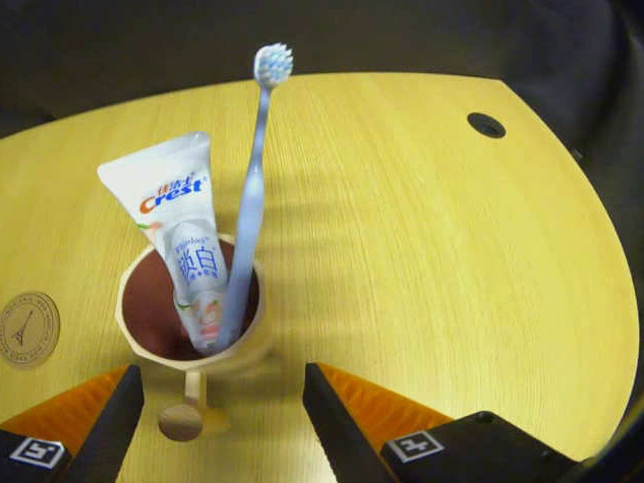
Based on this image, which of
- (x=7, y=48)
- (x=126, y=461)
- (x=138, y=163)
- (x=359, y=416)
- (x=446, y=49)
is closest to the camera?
(x=359, y=416)

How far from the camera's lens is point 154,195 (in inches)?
5.04

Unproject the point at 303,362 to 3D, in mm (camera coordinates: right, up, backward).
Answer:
(-8, -97, -220)

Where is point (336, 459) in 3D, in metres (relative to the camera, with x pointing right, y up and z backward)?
(0.013, -0.087, -0.094)

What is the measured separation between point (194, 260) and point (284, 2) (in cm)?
33.1

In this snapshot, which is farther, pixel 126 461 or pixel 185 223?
pixel 126 461

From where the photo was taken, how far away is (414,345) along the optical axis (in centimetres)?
23.0

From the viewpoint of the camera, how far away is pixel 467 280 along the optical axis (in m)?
0.261

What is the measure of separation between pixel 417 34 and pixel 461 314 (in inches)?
14.72

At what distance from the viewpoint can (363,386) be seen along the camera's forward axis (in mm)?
125

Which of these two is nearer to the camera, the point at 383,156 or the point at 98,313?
the point at 98,313

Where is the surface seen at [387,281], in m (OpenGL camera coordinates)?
(0.053, -0.035, -0.257)

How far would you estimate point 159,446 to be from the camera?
0.561ft

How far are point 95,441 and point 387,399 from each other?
104 mm

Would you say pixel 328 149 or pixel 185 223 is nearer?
pixel 185 223

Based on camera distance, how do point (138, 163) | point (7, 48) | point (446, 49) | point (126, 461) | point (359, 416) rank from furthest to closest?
1. point (446, 49)
2. point (7, 48)
3. point (126, 461)
4. point (138, 163)
5. point (359, 416)

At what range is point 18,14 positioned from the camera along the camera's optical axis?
5.77 inches

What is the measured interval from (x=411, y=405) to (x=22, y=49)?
1.660 feet

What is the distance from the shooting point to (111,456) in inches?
2.72

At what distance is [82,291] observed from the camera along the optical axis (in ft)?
0.755

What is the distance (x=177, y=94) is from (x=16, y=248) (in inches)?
12.93

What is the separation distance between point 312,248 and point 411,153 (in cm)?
17.1

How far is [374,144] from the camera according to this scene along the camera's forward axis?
34.2 cm
